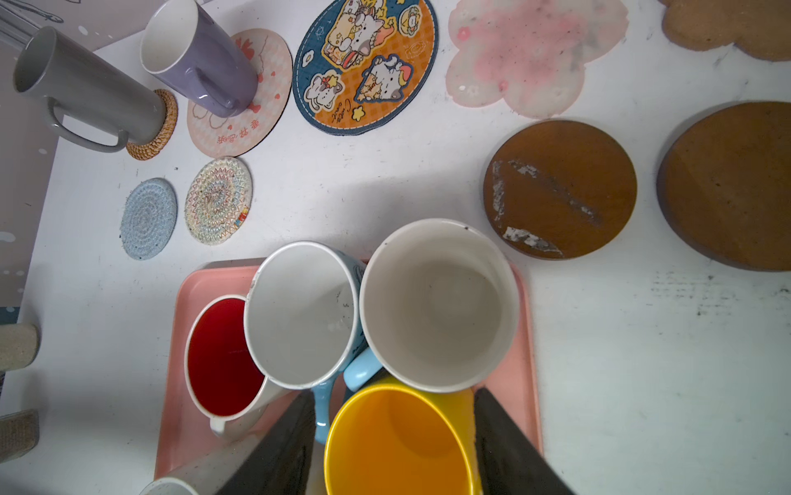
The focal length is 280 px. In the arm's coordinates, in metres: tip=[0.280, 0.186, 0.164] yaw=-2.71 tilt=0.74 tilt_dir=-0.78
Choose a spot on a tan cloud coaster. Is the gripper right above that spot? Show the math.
Tan cloud coaster: at (701, 24)
Going straight down, the gripper lands at: (426, 371)
Error right in the picture ≈ 0.204 m
Error up in the picture ≈ 0.233 m
Picture right, in the arm's axes = (cos(yaw), sin(yaw)) = (cos(-2.71), sin(-2.71)) = (-0.908, -0.418)
Picture up, in the arm's axes = (-sin(yaw), cos(yaw)) = (0.418, -0.908)
Move = error right × picture right + error up × picture up = 0.204 × (-0.908, -0.418) + 0.233 × (0.418, -0.908) = (-0.088, -0.297) m
New position = tip + move = (0.280, 0.186) + (-0.088, -0.297) = (0.192, -0.111) m
Distance to move = √((-0.088)² + (-0.297)²) = 0.310 m
Lined up (within 0.02 m)? 0.310 ≥ 0.02, so no
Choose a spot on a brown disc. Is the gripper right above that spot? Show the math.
Brown disc: at (558, 181)
Going straight down, the gripper lands at: (426, 371)
Error right in the picture ≈ 0.093 m
Error up in the picture ≈ 0.126 m
Picture right, in the arm's axes = (cos(yaw), sin(yaw)) = (cos(-2.71), sin(-2.71)) = (-0.908, -0.418)
Picture up, in the arm's axes = (-sin(yaw), cos(yaw)) = (0.418, -0.908)
Move = error right × picture right + error up × picture up = 0.093 × (-0.908, -0.418) + 0.126 × (0.418, -0.908) = (-0.032, -0.153) m
New position = tip + move = (0.280, 0.186) + (-0.032, -0.153) = (0.248, 0.033) m
Distance to move = √((-0.032)² + (-0.153)²) = 0.156 m
Lined up (within 0.02 m)? 0.156 ≥ 0.02, so no
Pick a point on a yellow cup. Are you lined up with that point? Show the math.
Yellow cup: at (385, 461)
Going straight down, the gripper lands at: (426, 371)
Error right in the picture ≈ -0.043 m
Error up in the picture ≈ -0.069 m
Picture right, in the arm's axes = (cos(yaw), sin(yaw)) = (cos(-2.71), sin(-2.71)) = (-0.908, -0.418)
Picture up, in the arm's axes = (-sin(yaw), cos(yaw)) = (0.418, -0.908)
Move = error right × picture right + error up × picture up = -0.043 × (-0.908, -0.418) + (-0.069) × (0.418, -0.908) = (0.010, 0.081) m
New position = tip + move = (0.280, 0.186) + (0.010, 0.081) = (0.290, 0.267) m
Distance to move = √(0.010² + 0.081²) = 0.082 m
Lined up (within 0.02 m)? 0.082 ≥ 0.02, so no
